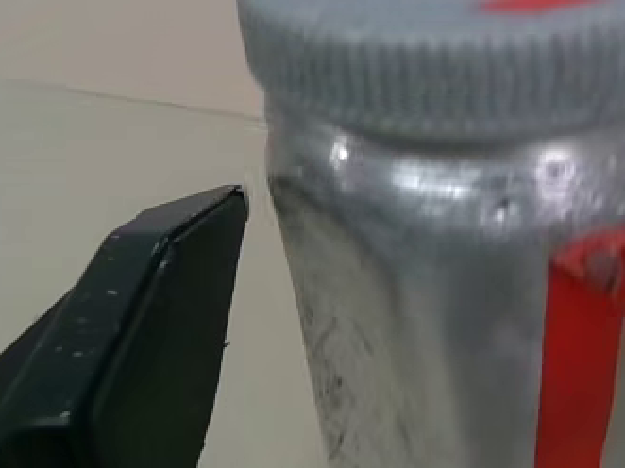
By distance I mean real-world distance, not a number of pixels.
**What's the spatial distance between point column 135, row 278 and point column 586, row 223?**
42 millimeters

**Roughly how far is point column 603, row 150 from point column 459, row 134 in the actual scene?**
14 millimeters

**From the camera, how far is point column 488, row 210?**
63 millimeters

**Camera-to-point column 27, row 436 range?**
62 millimeters

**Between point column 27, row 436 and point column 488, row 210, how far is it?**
41 millimeters

